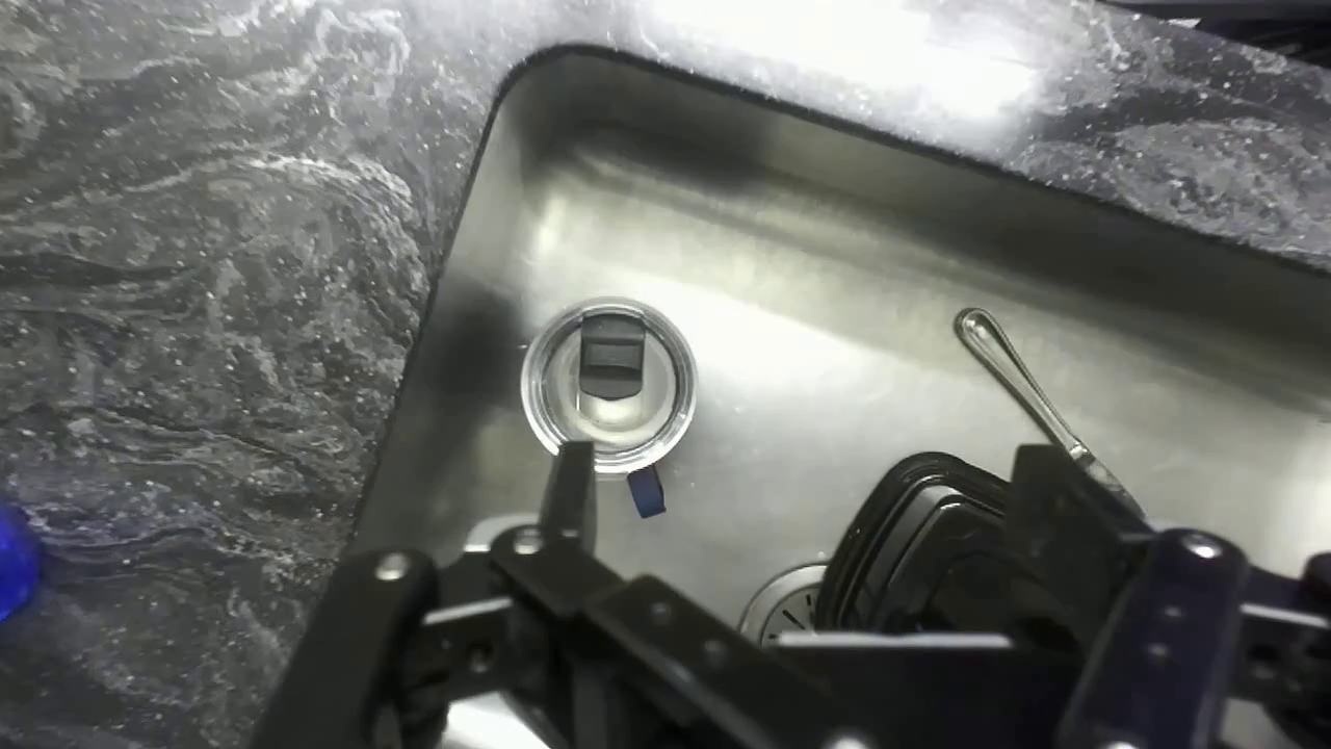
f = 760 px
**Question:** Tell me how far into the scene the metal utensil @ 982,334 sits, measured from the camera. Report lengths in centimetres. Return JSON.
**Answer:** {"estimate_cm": 47.6}

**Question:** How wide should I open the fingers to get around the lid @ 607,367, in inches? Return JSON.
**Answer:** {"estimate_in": 3.3}

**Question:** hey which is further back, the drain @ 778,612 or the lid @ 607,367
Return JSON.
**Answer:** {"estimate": "drain"}

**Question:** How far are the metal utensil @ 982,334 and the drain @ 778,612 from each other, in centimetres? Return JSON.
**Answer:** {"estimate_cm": 21.7}

